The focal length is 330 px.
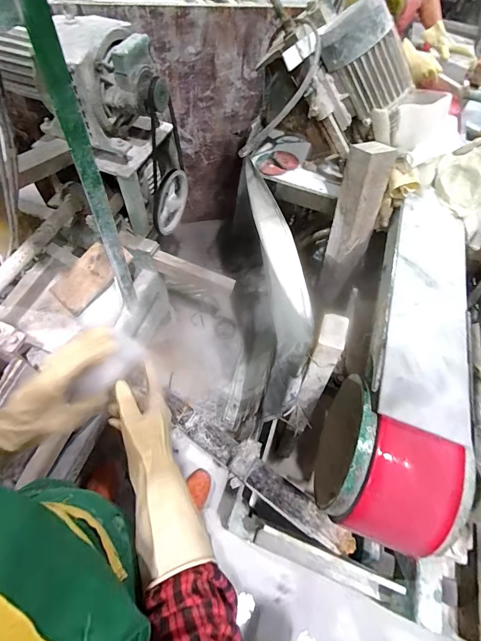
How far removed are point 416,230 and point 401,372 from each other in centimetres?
37.5

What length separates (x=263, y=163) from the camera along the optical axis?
948 millimetres

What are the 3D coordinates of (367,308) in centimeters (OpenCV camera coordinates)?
(37.1, -4.7, 98.0)

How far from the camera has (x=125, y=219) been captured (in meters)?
1.025

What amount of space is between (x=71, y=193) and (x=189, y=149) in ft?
1.869

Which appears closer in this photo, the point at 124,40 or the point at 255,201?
the point at 124,40

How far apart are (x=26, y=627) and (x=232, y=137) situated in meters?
1.416

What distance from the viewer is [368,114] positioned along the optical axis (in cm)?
75.1

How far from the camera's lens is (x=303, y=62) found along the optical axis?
2.318ft

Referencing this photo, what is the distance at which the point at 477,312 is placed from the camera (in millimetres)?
1549

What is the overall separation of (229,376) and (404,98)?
106.6cm

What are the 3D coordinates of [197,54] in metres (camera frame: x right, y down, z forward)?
(-0.135, -0.840, 0.944)

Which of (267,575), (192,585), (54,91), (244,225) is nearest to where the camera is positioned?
(192,585)

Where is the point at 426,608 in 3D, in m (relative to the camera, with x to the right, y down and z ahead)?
(0.361, 0.546, 0.724)

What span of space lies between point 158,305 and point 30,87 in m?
0.736

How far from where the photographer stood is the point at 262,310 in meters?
1.415

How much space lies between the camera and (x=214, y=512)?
1205 mm

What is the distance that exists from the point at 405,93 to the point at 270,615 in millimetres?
1492

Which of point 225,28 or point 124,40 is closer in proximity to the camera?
point 124,40

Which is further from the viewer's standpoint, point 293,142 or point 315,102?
point 293,142

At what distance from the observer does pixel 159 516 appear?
0.383 metres

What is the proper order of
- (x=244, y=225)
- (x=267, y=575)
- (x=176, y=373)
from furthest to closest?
1. (x=244, y=225)
2. (x=176, y=373)
3. (x=267, y=575)

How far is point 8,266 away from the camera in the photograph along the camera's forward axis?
78.4 centimetres
